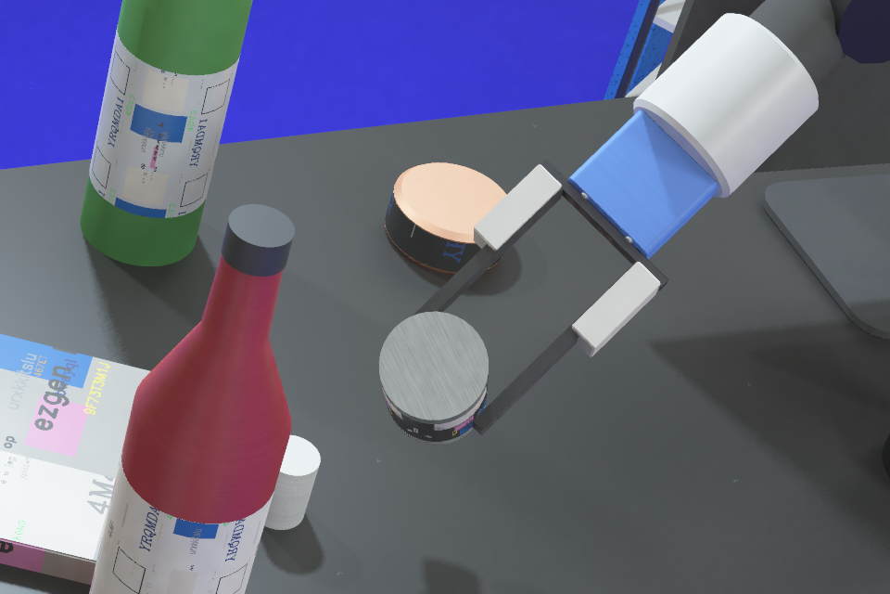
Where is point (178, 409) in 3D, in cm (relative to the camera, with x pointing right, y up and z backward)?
(-12.3, -5.2, -102.4)

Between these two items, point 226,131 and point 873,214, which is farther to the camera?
point 226,131

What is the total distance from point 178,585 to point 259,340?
5.58 inches

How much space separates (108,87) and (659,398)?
15.99 inches

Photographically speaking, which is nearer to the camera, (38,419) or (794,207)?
(38,419)

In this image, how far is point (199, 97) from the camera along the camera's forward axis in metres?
1.34

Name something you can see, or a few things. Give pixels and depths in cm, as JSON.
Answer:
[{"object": "bottle", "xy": [434, 377], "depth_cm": 112.7}]

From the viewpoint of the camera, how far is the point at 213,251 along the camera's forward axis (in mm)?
1450

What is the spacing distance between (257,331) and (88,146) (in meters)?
2.09

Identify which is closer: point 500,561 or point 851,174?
point 500,561

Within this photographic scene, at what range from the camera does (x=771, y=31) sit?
121.1cm

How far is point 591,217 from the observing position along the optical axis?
1212mm

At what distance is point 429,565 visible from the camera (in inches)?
50.43

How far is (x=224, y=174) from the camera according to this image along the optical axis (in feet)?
4.97

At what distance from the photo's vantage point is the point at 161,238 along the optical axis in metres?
1.41

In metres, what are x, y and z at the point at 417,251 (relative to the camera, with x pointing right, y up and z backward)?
(-0.018, 0.030, -1.485)

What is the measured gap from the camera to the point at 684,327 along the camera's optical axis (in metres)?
1.52

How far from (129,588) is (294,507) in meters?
0.19
